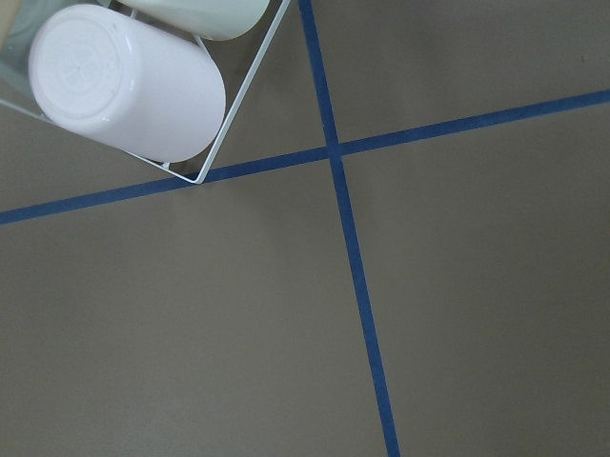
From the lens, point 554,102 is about 0.347 metres away.
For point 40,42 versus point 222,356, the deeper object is point 222,356.
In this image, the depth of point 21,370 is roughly 0.367 metres.
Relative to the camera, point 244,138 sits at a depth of 0.355 metres.
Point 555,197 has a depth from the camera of 0.350 metres.
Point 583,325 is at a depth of 0.353 metres.
